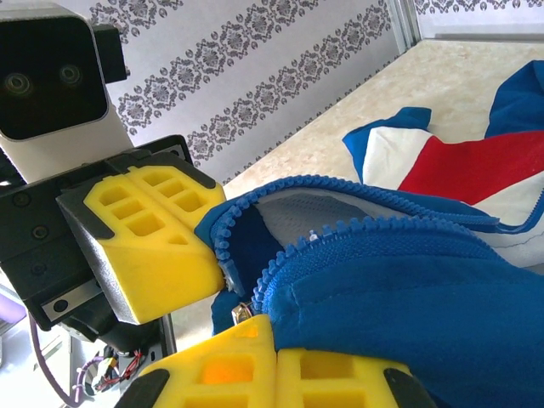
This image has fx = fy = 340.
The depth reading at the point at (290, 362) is 6.6 centimetres.
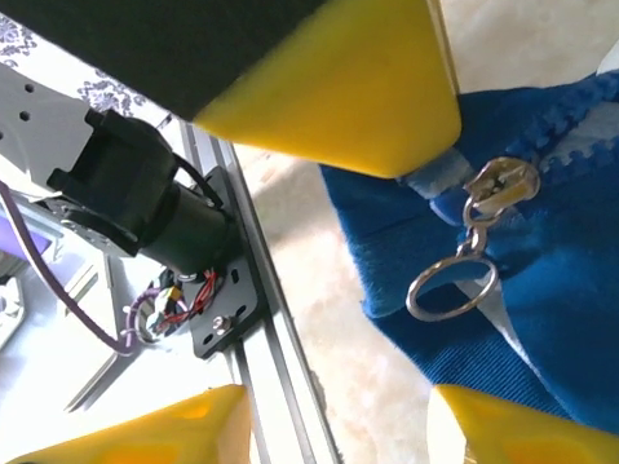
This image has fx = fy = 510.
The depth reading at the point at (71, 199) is 32.7 centimetres.
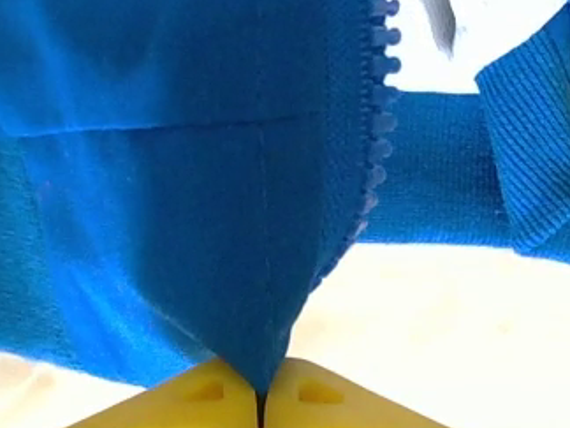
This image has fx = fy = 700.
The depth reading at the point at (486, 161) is 19.0 centimetres.
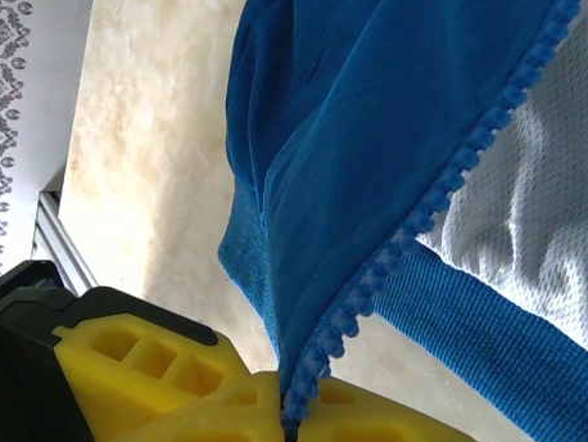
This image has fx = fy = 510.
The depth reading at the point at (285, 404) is 7.7 centimetres.
